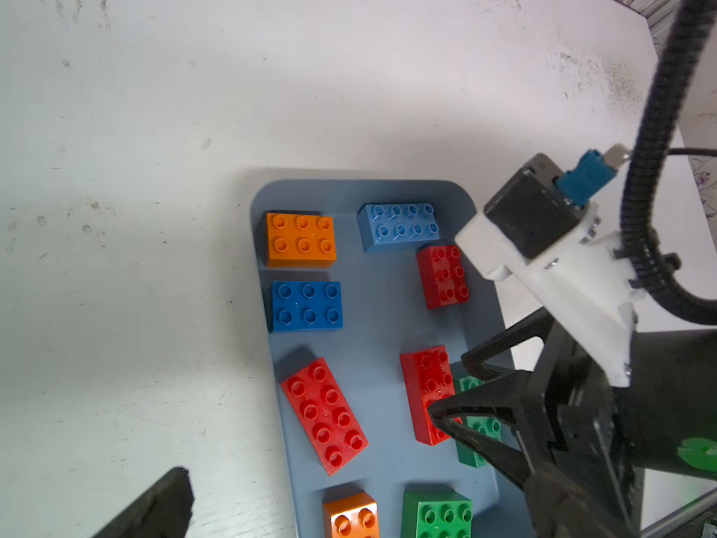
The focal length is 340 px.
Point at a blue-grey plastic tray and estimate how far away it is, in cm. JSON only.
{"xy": [390, 323], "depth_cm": 27.9}
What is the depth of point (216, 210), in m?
0.24
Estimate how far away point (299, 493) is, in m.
0.23
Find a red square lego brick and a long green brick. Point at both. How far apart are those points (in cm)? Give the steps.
Red square lego brick: at (313, 391), depth ≈ 22.7 cm
Long green brick: at (437, 513), depth ≈ 24.3 cm
Gap in the image plane ≈ 12.2 cm
Depth gap = 24.3 - 22.7 = 1.6 cm
Total distance = sqrt(gap in the image plane^2 + depth gap^2) = sqrt(12.2^2 + 1.6^2) = 12.3 cm
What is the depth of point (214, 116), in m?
0.26
